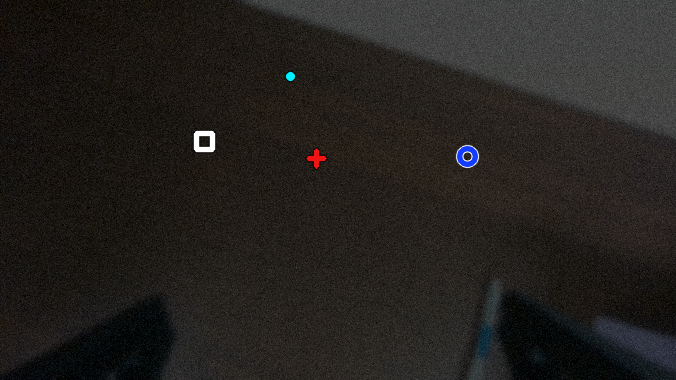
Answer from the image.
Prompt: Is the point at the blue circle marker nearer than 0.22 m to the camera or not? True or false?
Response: false

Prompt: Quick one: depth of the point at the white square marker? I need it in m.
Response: 0.389 m

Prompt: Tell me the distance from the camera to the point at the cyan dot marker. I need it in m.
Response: 0.401 m

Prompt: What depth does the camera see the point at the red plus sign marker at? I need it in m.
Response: 0.386 m

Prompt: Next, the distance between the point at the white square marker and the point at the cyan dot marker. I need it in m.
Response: 0.125 m

